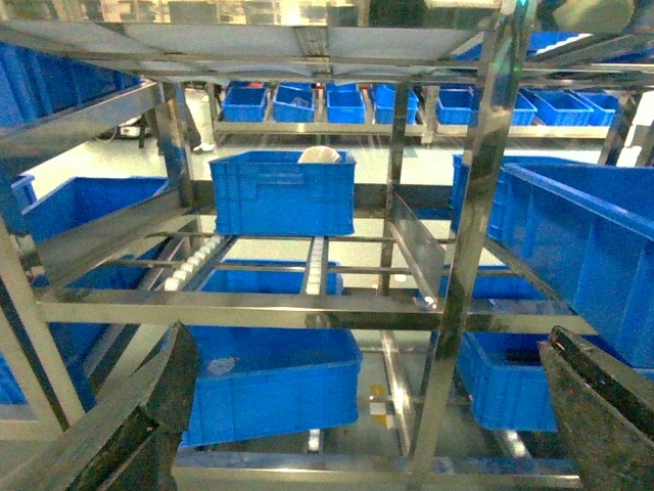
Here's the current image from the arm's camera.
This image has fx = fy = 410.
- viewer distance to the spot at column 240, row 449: 105.4 centimetres
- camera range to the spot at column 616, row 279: 51.8 centimetres
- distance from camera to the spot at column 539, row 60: 69.6 centimetres
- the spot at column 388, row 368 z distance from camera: 123.6 centimetres
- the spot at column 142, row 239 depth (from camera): 97.4 centimetres
